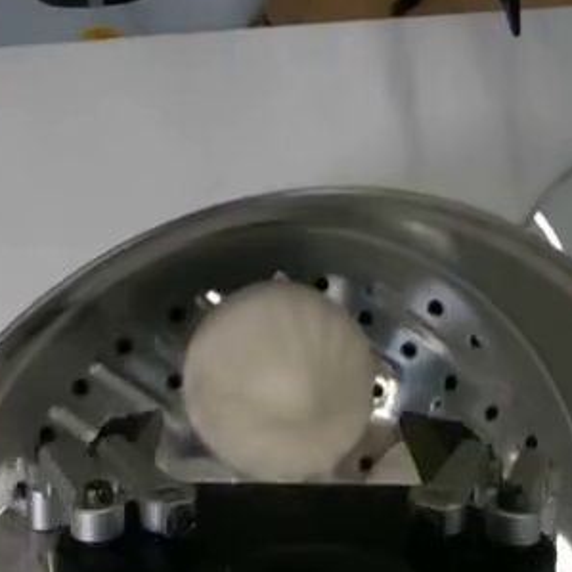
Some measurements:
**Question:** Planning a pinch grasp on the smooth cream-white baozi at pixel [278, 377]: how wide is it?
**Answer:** 2.9 inches

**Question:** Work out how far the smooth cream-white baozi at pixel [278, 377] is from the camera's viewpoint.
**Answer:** 8.7 inches

